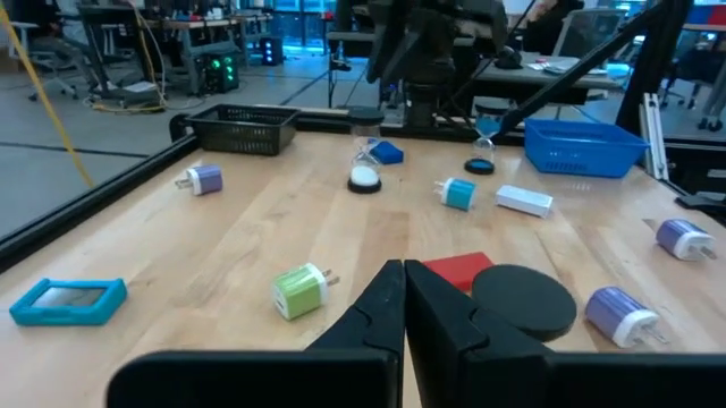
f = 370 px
To be in line with the red block @ (x=457, y=268), the fingertips should slide 69 mm right.
For the fingertips to be even with the red block @ (x=457, y=268), the arm must advance 185 mm.
